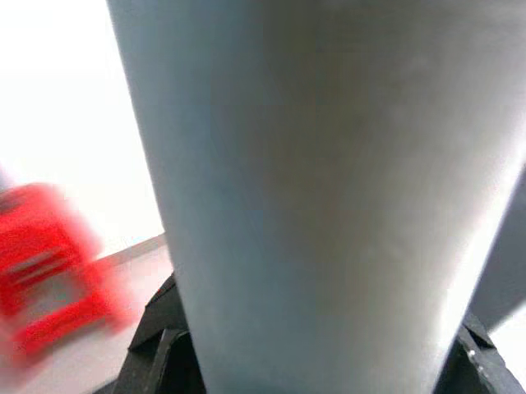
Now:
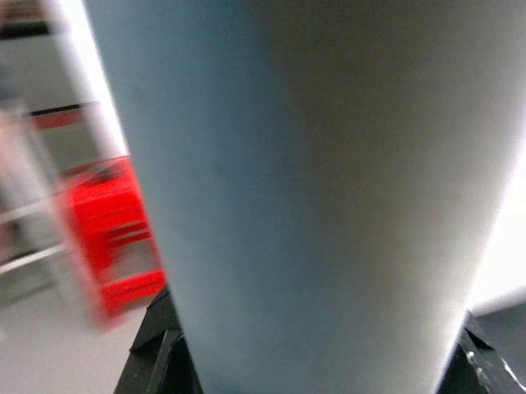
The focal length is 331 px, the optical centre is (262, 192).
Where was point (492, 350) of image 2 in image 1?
on the gripper
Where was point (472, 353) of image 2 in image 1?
on the gripper
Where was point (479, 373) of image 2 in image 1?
on the gripper
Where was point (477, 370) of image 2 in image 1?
on the gripper
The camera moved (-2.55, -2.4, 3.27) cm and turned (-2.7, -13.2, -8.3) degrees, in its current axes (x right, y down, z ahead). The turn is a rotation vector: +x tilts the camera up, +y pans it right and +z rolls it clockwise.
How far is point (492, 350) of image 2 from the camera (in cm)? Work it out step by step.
Same point in image 1: it moves with the camera, so can't triangulate
Depth by eye ≈ 6.4 cm
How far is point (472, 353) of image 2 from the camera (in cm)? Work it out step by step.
Same point in image 1: it moves with the camera, so can't triangulate
Depth by eye ≈ 6.4 cm
